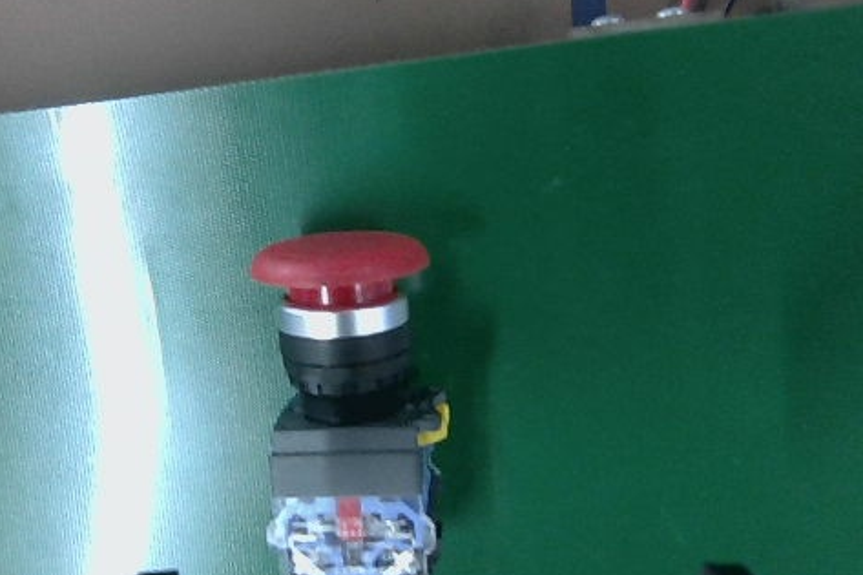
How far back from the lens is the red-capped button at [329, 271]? About 17.6 centimetres.
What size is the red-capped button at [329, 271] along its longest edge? About 3.8 centimetres.
